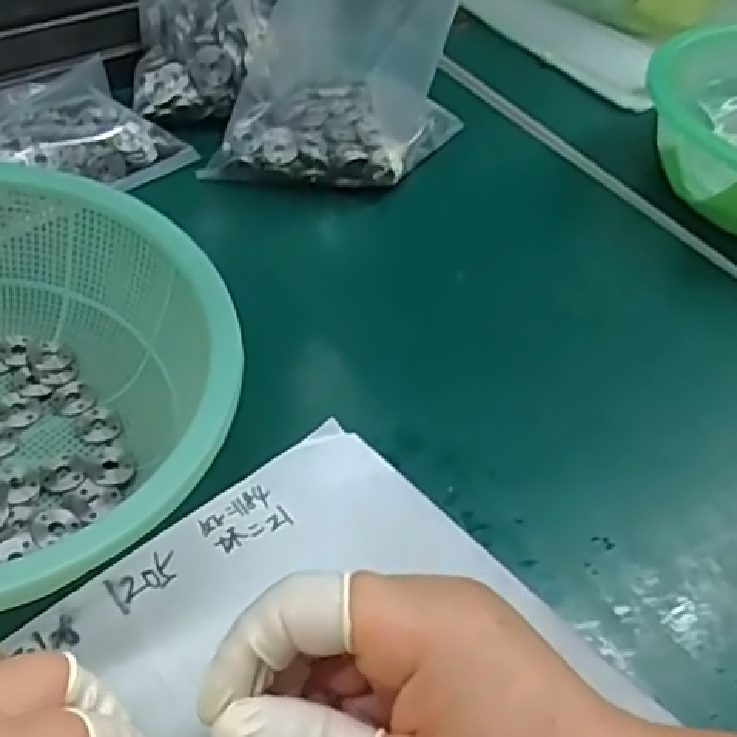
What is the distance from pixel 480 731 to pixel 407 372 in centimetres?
19.7

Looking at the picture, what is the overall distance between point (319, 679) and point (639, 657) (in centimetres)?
11.4

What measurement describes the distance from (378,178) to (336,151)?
24mm

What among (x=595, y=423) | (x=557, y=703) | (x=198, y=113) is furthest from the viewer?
(x=198, y=113)

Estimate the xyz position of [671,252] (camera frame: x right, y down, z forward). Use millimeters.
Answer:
(146, -56, 461)

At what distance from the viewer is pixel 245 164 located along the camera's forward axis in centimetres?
43.7

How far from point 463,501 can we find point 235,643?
0.134 metres

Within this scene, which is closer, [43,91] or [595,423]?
[595,423]

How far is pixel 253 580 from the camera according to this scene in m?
0.285

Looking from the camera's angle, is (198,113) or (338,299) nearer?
(338,299)

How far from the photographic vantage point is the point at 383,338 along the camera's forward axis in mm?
393

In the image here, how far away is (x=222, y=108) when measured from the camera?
1.516 ft

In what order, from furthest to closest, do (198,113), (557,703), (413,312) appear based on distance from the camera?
1. (198,113)
2. (413,312)
3. (557,703)

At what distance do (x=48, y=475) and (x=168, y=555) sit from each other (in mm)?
54

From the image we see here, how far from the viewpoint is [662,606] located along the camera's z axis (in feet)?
1.014

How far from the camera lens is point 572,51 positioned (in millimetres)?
600

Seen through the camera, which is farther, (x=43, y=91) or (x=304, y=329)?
(x=43, y=91)

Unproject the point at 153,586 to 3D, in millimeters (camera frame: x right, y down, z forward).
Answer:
(-71, 72, 276)

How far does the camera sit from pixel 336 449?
0.324 metres

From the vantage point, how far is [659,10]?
22.78 inches

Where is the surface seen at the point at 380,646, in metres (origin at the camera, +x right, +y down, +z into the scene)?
(0.002, 0.066, 0.204)

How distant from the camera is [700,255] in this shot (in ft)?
1.507
